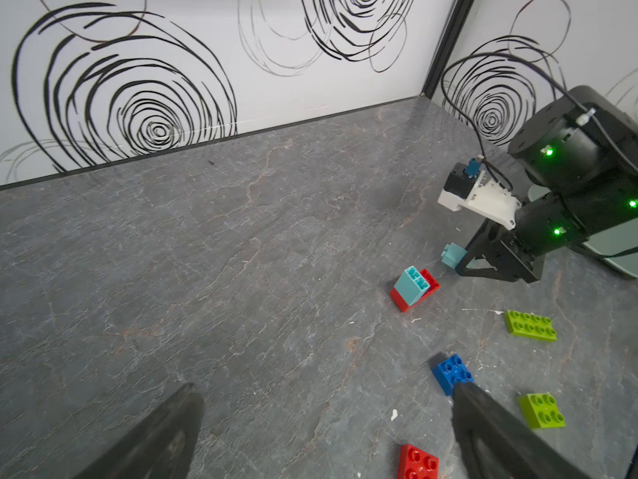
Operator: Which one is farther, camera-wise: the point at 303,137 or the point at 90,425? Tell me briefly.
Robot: That's the point at 303,137.
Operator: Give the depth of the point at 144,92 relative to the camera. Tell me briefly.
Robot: 45.6 centimeters, roughly.
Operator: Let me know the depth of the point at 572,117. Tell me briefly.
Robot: Maybe 22.1 centimeters.
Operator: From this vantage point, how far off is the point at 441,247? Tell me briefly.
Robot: 44.7 centimeters, roughly.
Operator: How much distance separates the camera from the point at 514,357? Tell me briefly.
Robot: Estimated at 34.9 centimeters.
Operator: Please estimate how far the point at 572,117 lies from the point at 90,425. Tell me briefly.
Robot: Somewhere around 50.1 centimeters.
